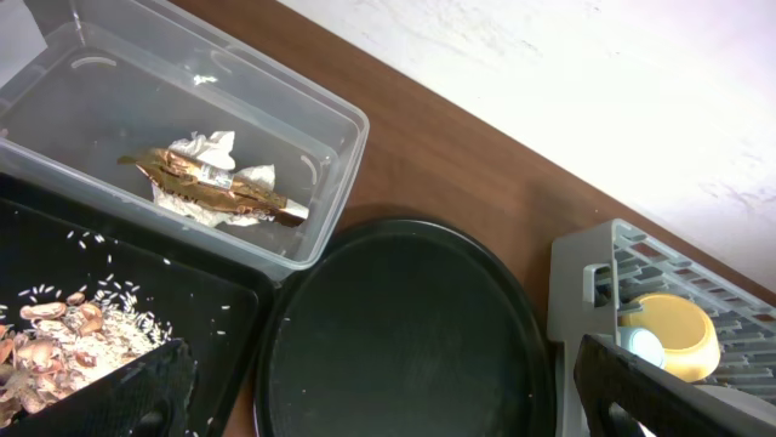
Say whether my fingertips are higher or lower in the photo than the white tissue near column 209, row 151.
Lower

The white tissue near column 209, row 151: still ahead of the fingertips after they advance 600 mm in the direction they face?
Nope

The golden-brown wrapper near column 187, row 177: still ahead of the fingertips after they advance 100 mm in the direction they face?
Yep

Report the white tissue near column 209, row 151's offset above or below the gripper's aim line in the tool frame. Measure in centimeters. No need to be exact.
down: 4

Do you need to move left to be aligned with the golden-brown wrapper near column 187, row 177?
Yep

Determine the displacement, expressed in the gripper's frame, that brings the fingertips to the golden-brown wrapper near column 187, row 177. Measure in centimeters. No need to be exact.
left: 19 / down: 5 / forward: 27

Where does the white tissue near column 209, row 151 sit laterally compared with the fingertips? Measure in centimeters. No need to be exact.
left: 17

